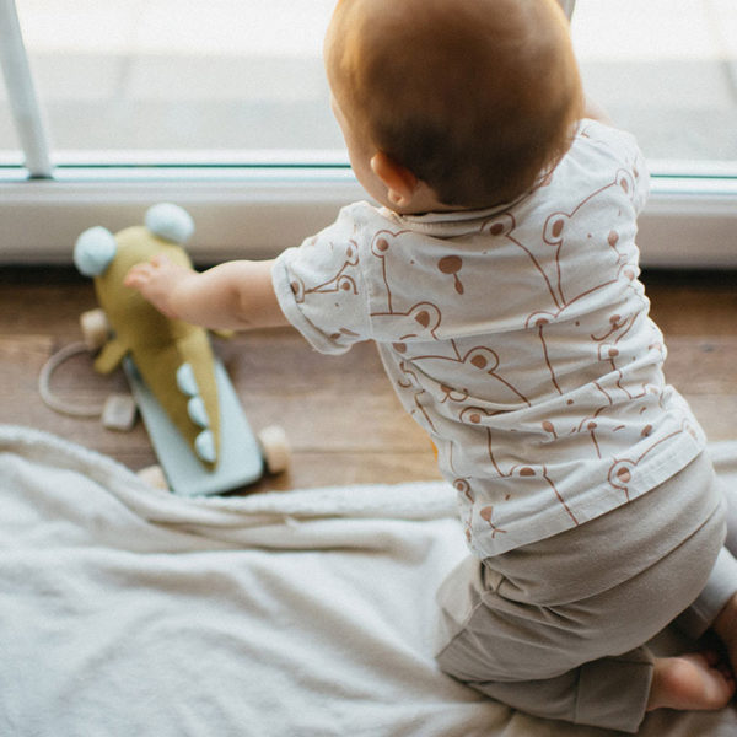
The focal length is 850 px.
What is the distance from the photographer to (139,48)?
3.66ft

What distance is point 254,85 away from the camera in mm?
1145

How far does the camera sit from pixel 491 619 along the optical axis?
2.61ft

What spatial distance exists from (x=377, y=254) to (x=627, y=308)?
0.71 ft

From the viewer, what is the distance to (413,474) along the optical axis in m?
1.08

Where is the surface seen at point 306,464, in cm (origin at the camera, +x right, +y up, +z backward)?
(-8, -12, -109)

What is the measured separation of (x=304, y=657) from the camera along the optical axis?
2.94 ft

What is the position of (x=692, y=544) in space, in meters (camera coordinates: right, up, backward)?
(0.28, -0.15, -0.74)

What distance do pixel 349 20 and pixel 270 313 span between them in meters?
0.27

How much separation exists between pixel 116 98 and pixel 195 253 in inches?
9.1

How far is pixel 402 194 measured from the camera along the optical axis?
64 cm

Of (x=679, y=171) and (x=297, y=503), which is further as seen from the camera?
(x=679, y=171)

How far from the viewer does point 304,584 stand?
3.09ft

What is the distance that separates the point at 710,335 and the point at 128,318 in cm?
81

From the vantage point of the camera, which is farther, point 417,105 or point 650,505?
point 650,505

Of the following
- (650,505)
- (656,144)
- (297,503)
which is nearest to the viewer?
(650,505)

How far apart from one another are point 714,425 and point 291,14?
77cm

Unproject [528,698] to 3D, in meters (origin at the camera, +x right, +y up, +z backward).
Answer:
(0.16, -0.33, -0.85)

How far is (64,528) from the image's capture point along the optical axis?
38.6 inches

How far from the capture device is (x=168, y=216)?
3.50 feet

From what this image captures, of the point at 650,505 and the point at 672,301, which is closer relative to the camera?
the point at 650,505

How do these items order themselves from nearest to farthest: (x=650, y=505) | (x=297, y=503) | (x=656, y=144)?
(x=650, y=505) < (x=297, y=503) < (x=656, y=144)

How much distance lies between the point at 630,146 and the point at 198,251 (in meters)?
0.64
